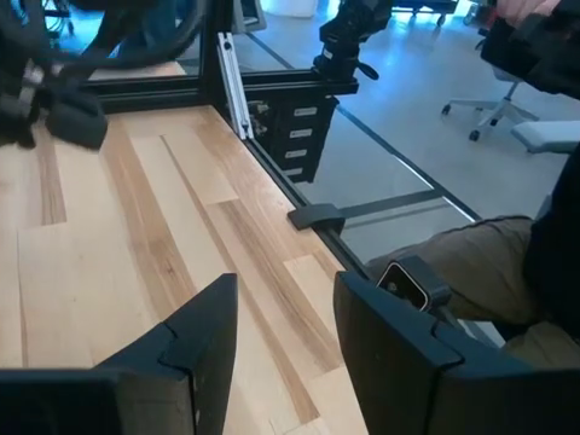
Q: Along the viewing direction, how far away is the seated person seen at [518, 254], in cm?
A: Around 71.4 cm.
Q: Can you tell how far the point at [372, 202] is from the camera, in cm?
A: Close to 199.7 cm.
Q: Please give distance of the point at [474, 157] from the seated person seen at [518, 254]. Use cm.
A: roughly 204.2 cm
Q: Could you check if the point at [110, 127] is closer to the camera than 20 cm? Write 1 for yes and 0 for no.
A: 0
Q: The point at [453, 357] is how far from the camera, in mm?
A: The camera is 64 mm from the point at [453, 357].
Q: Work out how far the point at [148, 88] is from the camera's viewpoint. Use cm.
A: 57.3 cm from the camera.
